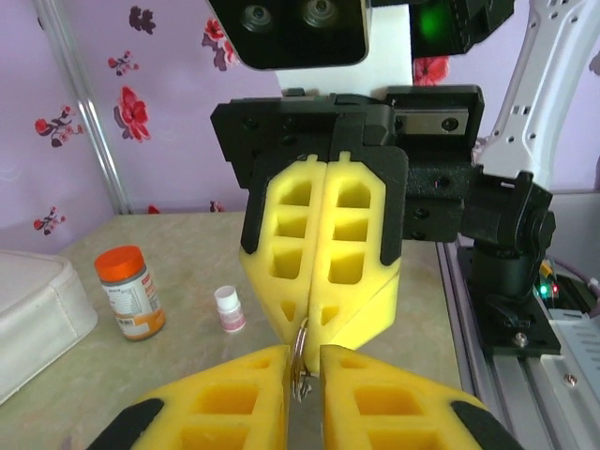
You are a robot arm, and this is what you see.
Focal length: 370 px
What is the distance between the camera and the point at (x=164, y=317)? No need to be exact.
48 centimeters.
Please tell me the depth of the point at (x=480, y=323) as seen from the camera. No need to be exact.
39 centimeters.
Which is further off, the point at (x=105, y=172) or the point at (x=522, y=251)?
The point at (x=105, y=172).
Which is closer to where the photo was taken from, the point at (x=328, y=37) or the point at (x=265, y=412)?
The point at (x=265, y=412).
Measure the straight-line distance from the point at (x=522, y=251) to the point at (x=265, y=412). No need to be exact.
39 centimeters.
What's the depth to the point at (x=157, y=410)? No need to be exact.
6 centimeters.
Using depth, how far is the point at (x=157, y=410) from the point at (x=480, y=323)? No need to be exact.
40 centimeters.
